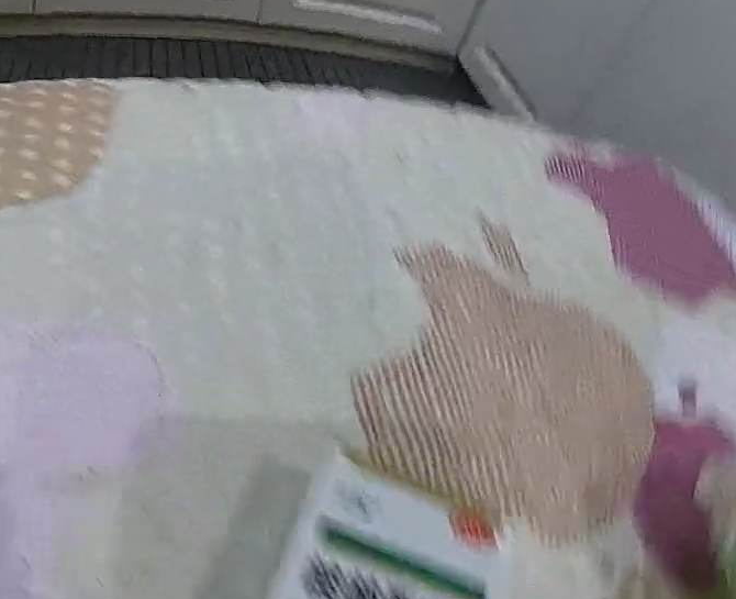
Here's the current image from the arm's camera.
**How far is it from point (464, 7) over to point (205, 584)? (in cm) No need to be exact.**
About 151 cm.

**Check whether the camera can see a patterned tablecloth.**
Yes.

